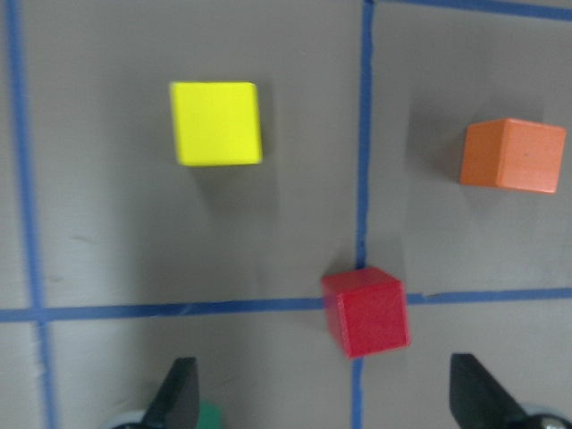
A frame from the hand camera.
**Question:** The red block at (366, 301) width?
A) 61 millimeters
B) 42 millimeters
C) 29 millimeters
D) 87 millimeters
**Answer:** A

